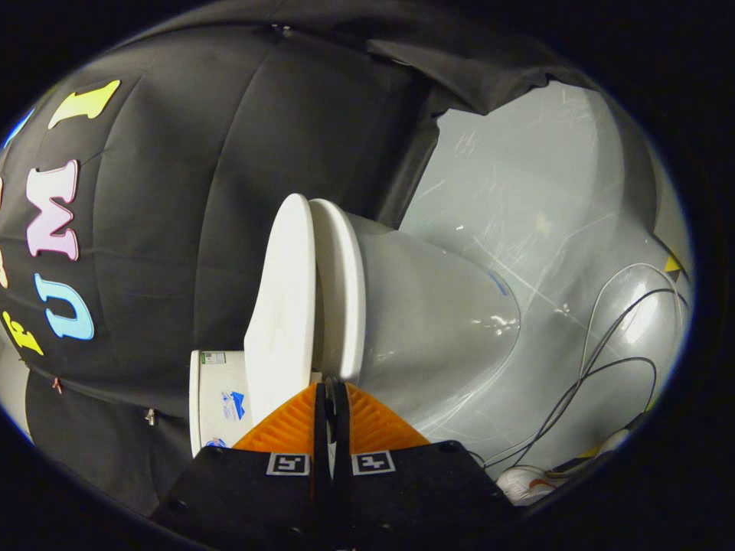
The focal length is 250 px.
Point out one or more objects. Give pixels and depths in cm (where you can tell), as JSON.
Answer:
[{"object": "tank", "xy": [217, 398], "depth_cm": 39.4}, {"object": "seat", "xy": [340, 291]}, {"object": "bowl", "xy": [439, 321]}, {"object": "white shoe", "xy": [527, 482]}]

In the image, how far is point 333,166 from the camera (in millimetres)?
633

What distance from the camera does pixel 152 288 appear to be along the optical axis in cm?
55.5

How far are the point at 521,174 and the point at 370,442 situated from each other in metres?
0.560

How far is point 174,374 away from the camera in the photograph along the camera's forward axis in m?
0.723

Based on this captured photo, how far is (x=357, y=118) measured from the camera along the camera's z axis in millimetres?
579

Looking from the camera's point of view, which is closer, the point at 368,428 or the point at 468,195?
the point at 368,428

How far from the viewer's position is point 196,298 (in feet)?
2.098

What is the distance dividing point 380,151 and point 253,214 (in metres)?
0.423

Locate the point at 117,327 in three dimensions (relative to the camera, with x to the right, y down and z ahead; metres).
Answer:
(-0.862, 0.201, 0.527)

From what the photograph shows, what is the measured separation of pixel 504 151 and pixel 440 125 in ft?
0.969

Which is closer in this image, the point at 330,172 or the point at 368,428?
the point at 368,428

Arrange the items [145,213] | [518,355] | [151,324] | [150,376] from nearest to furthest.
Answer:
[518,355]
[145,213]
[151,324]
[150,376]

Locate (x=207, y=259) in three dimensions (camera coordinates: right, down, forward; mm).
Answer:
(-446, -59, 604)

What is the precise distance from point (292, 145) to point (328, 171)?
128 mm

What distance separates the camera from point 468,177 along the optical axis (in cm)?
53.6

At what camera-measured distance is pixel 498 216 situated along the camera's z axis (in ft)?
1.501

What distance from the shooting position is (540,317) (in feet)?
1.121
